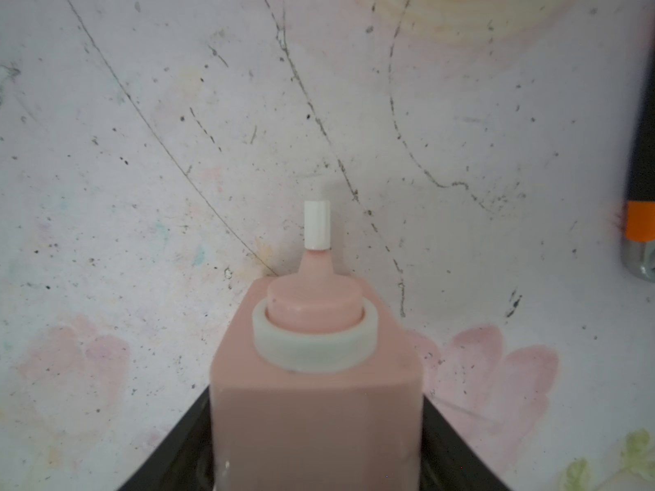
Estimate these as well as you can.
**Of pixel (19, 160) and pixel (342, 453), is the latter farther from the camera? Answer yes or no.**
no

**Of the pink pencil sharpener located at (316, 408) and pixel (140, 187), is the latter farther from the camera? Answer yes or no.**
yes

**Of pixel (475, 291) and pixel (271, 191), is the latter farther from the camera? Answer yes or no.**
no

